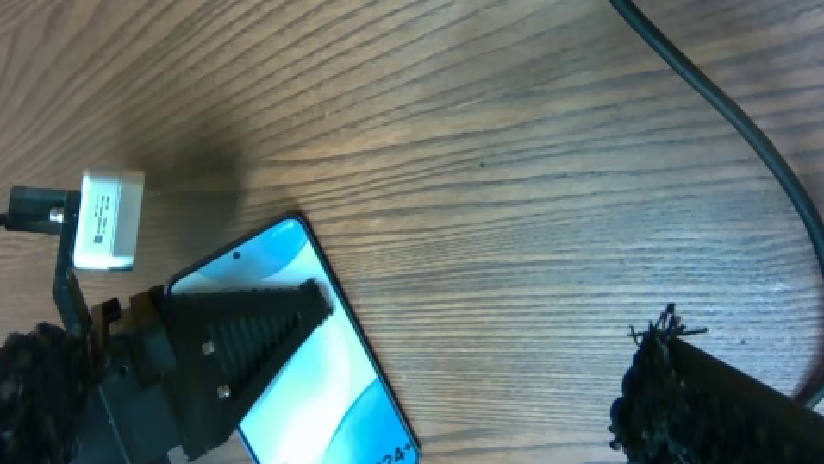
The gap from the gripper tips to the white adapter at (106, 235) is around 16.1 cm.
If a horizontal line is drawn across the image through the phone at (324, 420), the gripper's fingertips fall above it.
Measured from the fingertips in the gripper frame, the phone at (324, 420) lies 2.1 cm left, 17.4 cm down and 13.3 cm forward.
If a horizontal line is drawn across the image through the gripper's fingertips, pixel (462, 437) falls below it.
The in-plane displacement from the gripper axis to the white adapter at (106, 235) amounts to 10.3 cm left and 5.0 cm down.
